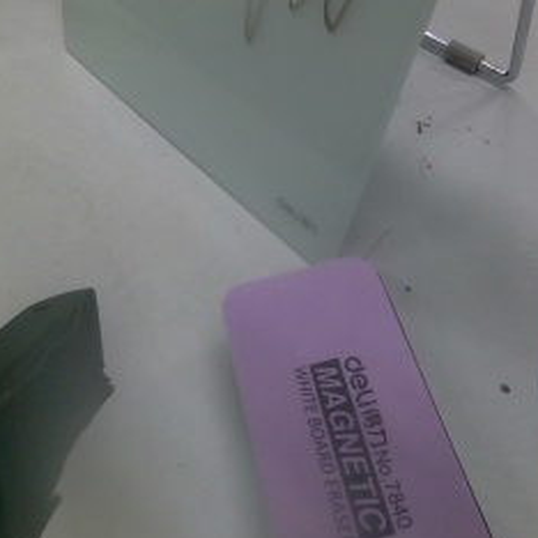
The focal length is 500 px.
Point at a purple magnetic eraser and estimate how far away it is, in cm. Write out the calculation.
Position in the image: (355, 408)
Edges: (253, 443), (432, 402)
Size in pixels = sqrt((432 - 253)^2 + (443 - 402)^2) = 184 px
True size: about 4.9 cm
Distance = focal length * true size / size in pixels = 500 * 4.9 / 184 = 13.3 cm
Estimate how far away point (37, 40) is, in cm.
29.3
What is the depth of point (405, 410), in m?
0.132
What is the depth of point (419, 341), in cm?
17.4
